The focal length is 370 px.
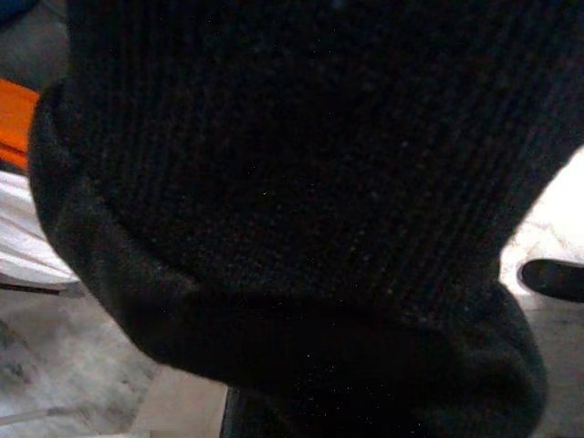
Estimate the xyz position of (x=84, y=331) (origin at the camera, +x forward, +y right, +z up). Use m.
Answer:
(0.987, -0.561, -0.298)

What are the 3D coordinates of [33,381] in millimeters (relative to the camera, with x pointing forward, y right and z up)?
(1005, -708, -438)

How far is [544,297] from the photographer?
63.7cm

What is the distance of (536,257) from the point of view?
65.9cm

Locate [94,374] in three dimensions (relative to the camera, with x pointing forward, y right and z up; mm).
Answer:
(941, -509, -393)

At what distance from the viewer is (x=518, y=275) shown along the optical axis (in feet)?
2.162

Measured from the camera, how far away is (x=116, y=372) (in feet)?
3.019

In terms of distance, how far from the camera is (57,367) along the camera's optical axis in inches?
38.91

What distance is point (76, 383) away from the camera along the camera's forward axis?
37.48 inches

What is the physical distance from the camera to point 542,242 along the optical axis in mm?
663

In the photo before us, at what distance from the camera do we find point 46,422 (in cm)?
95.3

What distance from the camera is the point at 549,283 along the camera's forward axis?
2.081ft
